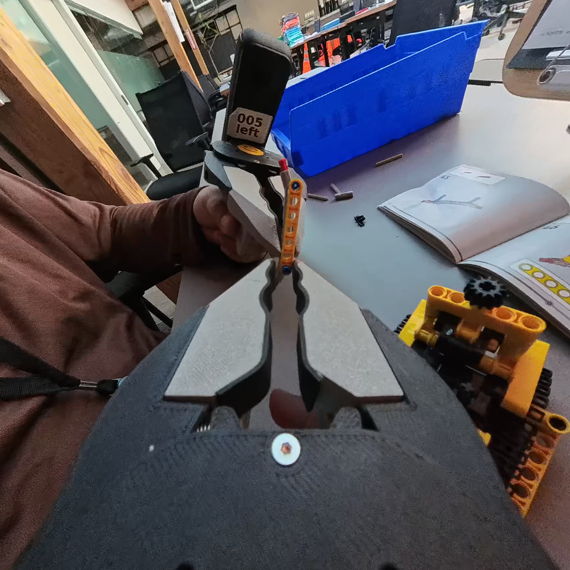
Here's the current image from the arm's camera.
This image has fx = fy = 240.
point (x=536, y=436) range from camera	0.11 metres
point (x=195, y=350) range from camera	0.08 metres
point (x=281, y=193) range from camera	0.19 metres
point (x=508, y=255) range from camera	0.17 metres
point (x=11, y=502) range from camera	0.17 metres
